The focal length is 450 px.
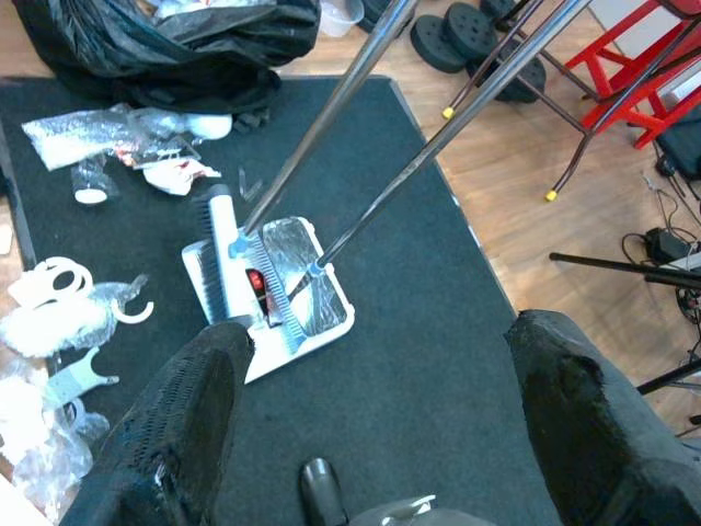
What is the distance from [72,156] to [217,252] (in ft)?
1.037

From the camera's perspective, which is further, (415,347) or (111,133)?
(415,347)

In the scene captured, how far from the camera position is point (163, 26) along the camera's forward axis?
697 millimetres

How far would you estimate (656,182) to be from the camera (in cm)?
174.9

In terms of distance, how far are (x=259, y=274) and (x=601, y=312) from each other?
102.0cm

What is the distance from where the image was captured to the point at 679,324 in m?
1.440

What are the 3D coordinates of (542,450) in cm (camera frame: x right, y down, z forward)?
(3.6, 3.6, 8.5)

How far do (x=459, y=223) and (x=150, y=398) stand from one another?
44.19 inches

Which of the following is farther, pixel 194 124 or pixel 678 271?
pixel 678 271

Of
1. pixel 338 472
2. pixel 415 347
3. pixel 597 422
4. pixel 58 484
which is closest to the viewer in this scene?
pixel 597 422

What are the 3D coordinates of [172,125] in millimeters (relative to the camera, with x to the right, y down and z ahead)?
(-353, -260, 847)

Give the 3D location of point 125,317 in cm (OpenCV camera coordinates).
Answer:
(-36.8, 8.9, 70.1)

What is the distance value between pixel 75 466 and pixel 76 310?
0.711 ft

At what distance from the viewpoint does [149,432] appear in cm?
6.5

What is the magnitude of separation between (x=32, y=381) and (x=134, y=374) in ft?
0.422

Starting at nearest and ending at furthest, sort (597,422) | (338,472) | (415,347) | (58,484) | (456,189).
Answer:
1. (597,422)
2. (58,484)
3. (338,472)
4. (415,347)
5. (456,189)

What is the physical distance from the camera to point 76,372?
0.636 meters

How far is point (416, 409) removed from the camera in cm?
88.8

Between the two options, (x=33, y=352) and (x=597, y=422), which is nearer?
(x=597, y=422)

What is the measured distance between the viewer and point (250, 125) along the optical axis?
942mm

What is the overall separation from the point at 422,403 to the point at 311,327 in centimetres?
30.1

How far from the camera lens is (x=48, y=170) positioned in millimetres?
744

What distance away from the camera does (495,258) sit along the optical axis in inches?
46.31
